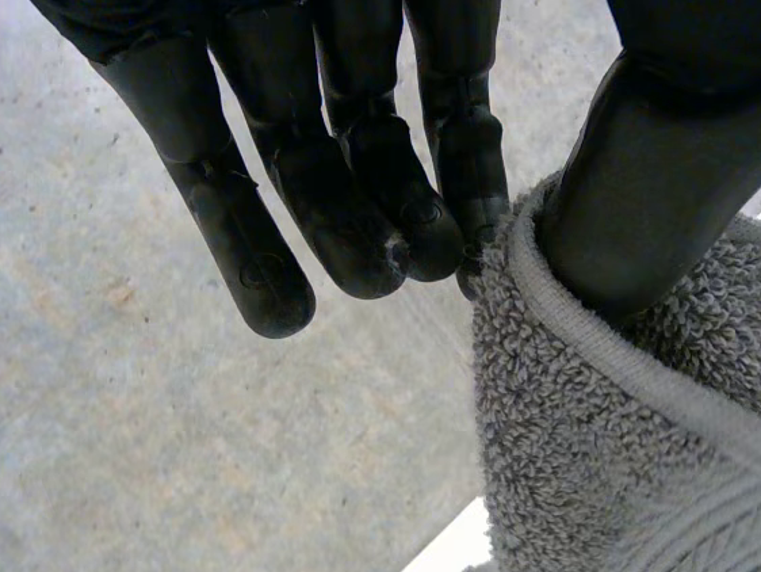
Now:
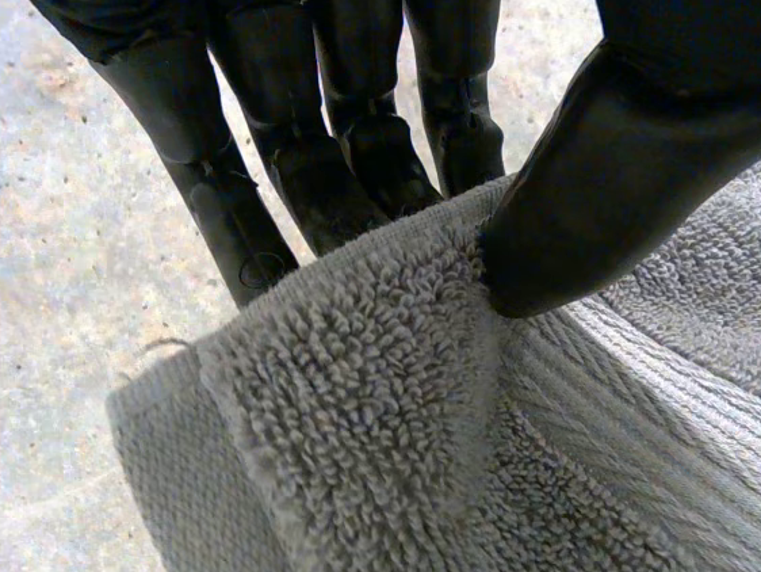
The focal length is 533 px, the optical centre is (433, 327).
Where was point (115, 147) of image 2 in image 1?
[173, 335]
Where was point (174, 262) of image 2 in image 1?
[234, 414]
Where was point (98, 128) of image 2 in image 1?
[157, 324]
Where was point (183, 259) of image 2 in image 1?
[240, 410]
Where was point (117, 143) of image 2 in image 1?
[173, 331]
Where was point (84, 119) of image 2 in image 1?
[146, 320]
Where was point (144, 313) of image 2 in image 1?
[219, 461]
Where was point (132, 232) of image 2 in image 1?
[198, 399]
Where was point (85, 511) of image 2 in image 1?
out of view
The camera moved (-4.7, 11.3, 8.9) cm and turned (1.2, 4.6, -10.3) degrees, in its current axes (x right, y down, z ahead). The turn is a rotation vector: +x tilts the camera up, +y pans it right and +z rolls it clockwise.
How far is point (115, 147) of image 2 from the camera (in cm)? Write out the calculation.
Same point in image 1: (173, 335)
Lens distortion: small
Corrected for the turn = (173, 335) rotated by (-1.2, -4.6, 10.3) degrees = (120, 294)
Shift in y = 294 - 147 = 147 px
Pixels from centre = 294 - 327 = -33 px
Depth = (focal length · move down - pixels from centre · move ahead) / shift = (533 · 11.3 - (-33) · 8.9) / 147 = (6022.9 - (-293.7)) / 147 = 6316.6 / 147 = 43.0 cm
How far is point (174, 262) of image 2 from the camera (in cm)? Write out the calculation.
Same point in image 1: (234, 414)
Lens distortion: small
Corrected for the turn = (234, 414) rotated by (-1.2, -4.6, 10.3) degrees = (169, 386)
Shift in y = 386 - 262 = 124 px
Pixels from centre = 386 - 327 = 59 px
Depth = (focal length · move down - pixels from centre · move ahead) / shift = (533 · 11.3 - 59 · 8.9) / 124 = (6022.9 - 525.1) / 124 = 5497.8 / 124 = 44.3 cm
